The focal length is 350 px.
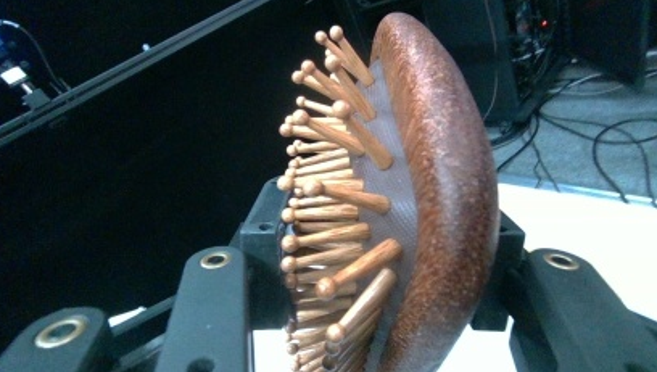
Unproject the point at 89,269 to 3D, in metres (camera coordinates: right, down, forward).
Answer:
(-0.727, 0.255, 1.063)

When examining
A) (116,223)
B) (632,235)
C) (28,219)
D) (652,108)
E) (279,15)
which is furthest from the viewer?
(652,108)

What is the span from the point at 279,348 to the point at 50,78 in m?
0.941

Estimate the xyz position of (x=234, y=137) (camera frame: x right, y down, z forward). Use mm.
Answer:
(-338, -173, 1257)

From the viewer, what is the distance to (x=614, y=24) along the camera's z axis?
1.367 m

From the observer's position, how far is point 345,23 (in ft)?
4.539

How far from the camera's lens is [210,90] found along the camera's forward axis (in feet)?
3.831

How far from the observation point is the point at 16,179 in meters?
0.904

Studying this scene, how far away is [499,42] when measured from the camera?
1.308 m

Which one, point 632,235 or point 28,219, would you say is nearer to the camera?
point 632,235

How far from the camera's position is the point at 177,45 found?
1045 millimetres

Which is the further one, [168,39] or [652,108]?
[652,108]

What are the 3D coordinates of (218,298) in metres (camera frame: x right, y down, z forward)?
(-0.019, 0.020, 0.061)

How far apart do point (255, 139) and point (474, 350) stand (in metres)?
1.103

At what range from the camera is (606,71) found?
59.44 inches

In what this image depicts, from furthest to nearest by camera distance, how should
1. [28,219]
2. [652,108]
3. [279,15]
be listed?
1. [652,108]
2. [279,15]
3. [28,219]

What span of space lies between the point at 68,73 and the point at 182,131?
32.9 centimetres

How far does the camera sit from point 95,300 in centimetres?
108.8

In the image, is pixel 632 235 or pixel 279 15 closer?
pixel 632 235

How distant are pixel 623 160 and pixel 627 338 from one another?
1.585 metres

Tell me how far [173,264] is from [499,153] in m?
1.416

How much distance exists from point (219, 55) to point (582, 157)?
140.3cm

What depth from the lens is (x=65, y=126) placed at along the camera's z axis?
939mm
